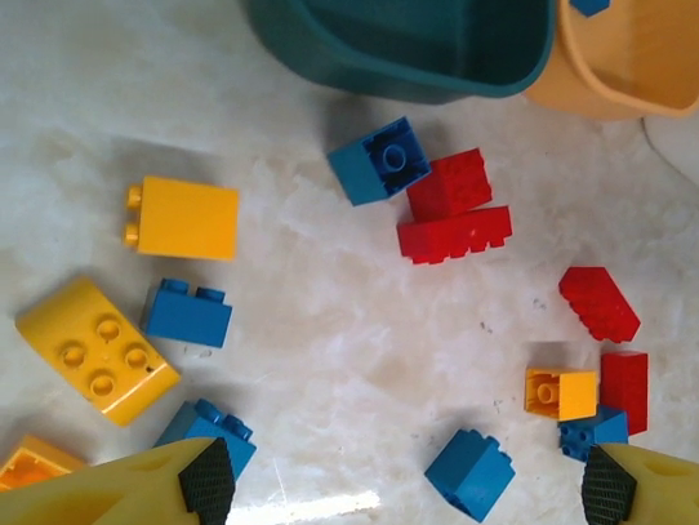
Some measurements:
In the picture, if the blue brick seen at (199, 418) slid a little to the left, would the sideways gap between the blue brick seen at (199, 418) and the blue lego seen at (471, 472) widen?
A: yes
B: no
A: yes
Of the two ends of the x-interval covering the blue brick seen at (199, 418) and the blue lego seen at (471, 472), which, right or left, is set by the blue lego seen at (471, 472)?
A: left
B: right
B: right
